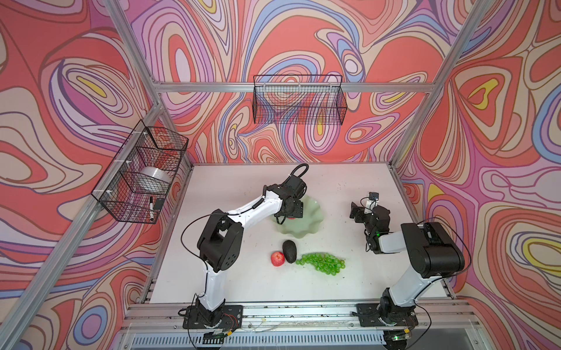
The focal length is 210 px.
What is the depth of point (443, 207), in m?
0.890
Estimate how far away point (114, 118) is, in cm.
71.5
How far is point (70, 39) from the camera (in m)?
0.567
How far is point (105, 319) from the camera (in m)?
0.669
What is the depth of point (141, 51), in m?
0.810
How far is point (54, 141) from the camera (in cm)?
52.5
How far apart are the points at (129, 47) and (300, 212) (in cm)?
86.9
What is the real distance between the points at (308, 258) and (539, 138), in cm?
76.7
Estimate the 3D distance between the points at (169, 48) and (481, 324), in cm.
150.0
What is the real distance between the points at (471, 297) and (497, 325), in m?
0.097
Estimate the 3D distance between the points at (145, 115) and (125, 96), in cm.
11.6
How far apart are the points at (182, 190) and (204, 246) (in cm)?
74.0
